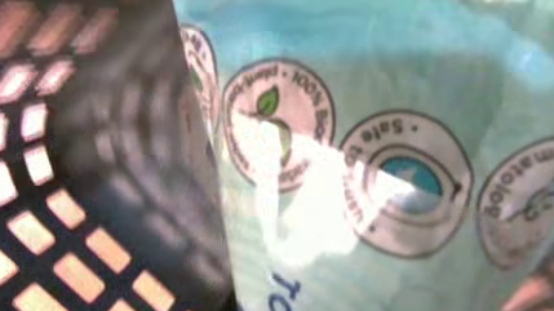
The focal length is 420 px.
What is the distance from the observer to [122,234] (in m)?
0.246

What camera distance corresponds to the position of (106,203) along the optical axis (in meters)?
0.243

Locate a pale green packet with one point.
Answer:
(403,165)

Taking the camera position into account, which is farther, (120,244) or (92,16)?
(120,244)

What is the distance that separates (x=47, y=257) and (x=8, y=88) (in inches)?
3.19

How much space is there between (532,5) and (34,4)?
190mm

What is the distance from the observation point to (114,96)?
22.6cm

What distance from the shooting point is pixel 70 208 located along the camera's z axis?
0.767ft

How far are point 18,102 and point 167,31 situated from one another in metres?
0.076

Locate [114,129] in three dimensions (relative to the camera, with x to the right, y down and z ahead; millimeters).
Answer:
(-85, -14, 234)

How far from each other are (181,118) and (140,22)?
0.163ft

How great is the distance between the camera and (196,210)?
0.242 meters

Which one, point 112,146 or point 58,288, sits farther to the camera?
point 112,146

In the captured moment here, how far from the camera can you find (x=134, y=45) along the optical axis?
8.21 inches

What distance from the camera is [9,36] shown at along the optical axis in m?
0.164

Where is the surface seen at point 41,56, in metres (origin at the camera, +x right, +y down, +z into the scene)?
(-0.098, -0.042, 0.187)

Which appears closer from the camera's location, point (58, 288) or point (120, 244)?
point (58, 288)

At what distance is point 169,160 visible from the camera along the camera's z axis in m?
0.234
